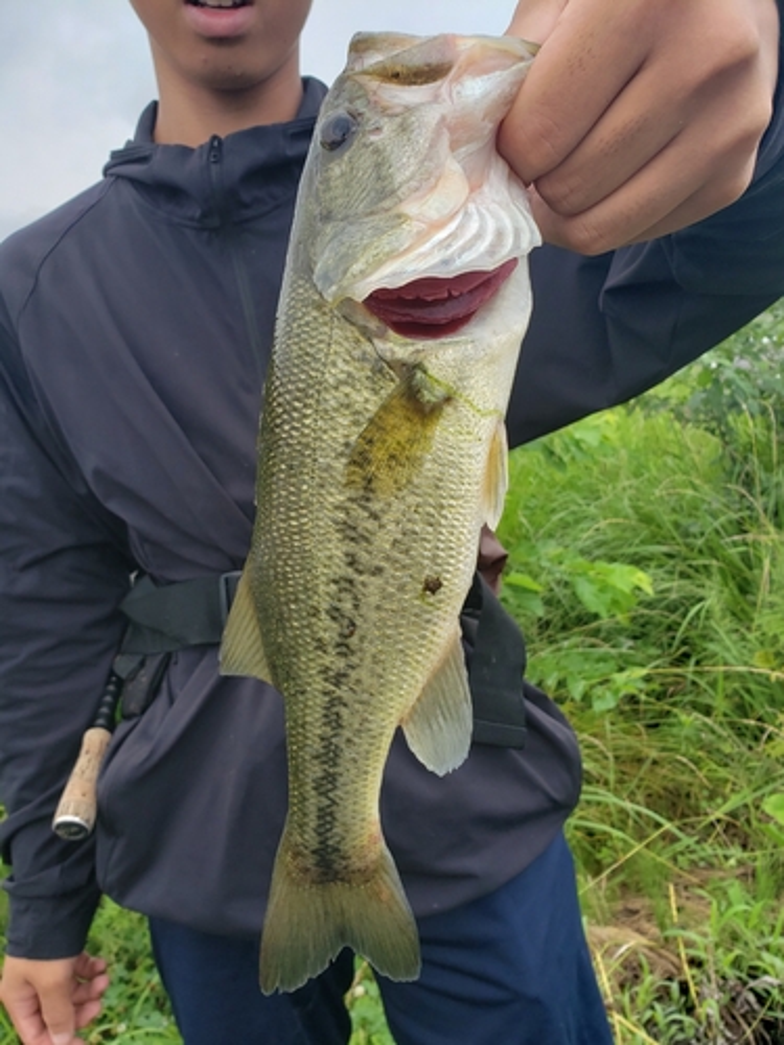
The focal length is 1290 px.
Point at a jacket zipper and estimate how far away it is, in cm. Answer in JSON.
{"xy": [235, 249], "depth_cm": 99.3}
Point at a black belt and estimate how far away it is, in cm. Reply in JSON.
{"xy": [208, 623], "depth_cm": 98.2}
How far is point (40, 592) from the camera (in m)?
1.052
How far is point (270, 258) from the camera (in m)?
0.993
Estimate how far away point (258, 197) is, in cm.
99.4
